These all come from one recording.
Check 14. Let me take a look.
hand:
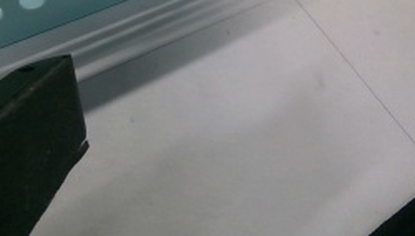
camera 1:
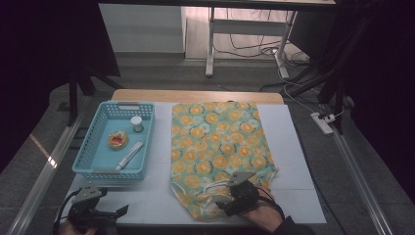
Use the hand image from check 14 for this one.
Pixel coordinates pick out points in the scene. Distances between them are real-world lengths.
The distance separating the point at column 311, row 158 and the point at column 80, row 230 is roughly 8.8 centimetres.
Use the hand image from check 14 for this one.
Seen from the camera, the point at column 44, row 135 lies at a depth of 7.6 centimetres.
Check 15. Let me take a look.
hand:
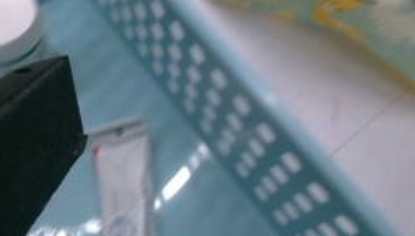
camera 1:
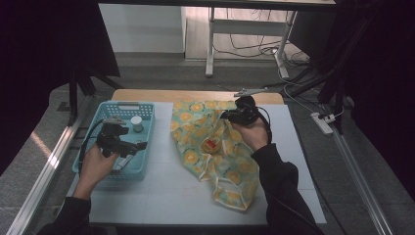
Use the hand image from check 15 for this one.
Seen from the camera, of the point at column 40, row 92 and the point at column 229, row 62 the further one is the point at column 229, row 62.
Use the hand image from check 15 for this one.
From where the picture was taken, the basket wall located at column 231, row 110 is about 15.7 centimetres away.
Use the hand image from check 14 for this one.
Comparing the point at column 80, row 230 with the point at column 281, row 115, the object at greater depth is the point at column 281, row 115.
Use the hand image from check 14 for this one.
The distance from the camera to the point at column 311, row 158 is 14.3 centimetres.
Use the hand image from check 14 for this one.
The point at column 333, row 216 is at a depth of 13.4 centimetres.
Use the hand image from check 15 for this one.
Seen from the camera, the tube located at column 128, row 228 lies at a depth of 17.3 centimetres.
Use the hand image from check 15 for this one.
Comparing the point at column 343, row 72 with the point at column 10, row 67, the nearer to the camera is the point at column 10, row 67.
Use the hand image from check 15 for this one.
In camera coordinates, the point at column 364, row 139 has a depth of 22.0 centimetres.
